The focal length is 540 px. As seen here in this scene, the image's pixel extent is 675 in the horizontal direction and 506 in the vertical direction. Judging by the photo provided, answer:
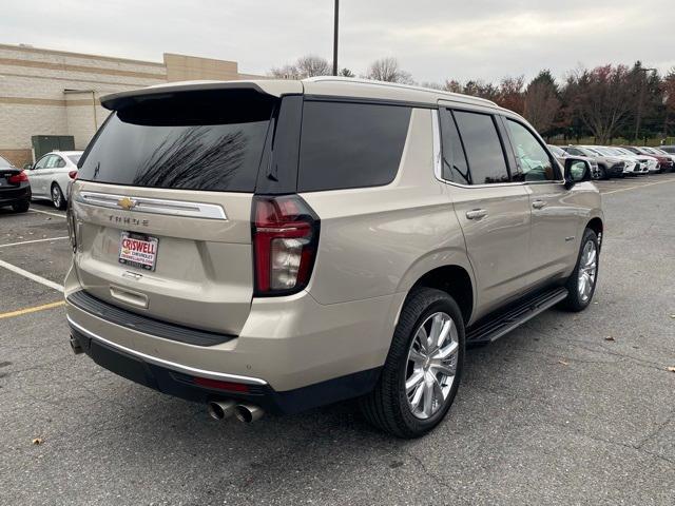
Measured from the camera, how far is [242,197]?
7.53 feet

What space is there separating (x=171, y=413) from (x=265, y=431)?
25.2 inches

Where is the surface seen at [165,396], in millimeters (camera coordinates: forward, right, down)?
(3545, -1126, 940)

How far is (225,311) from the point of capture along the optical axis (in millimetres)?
2354

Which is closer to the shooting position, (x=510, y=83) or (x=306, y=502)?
(x=306, y=502)

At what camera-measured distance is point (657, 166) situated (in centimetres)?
3133

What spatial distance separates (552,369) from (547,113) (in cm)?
5866

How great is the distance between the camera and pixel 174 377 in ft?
8.05

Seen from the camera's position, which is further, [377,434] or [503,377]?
[503,377]

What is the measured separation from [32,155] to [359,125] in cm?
3037

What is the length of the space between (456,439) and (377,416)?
51cm

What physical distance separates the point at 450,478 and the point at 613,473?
0.82m

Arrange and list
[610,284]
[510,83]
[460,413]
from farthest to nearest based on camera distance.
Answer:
[510,83] → [610,284] → [460,413]

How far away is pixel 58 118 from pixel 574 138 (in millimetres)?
58584

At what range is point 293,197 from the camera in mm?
2305

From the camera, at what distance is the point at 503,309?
404 centimetres

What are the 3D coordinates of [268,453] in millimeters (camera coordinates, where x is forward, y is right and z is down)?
(2896, -369, 1072)

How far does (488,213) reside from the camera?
3.45m

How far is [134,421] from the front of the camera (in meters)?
3.24

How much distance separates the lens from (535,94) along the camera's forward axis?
5697cm

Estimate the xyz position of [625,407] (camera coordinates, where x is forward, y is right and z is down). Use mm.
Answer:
(3410, 1813, 971)

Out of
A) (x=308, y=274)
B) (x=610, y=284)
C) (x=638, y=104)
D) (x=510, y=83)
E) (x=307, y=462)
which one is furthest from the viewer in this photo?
(x=510, y=83)

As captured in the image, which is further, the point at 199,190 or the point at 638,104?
the point at 638,104
